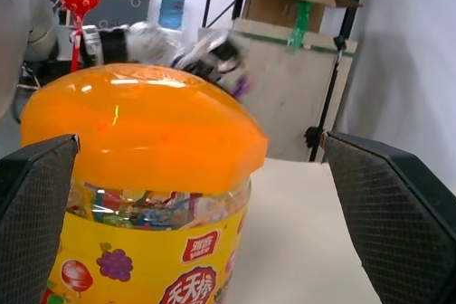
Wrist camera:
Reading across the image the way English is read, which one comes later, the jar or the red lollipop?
the jar
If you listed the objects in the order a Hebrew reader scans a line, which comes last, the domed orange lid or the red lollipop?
the red lollipop
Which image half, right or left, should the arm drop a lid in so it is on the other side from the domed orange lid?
right
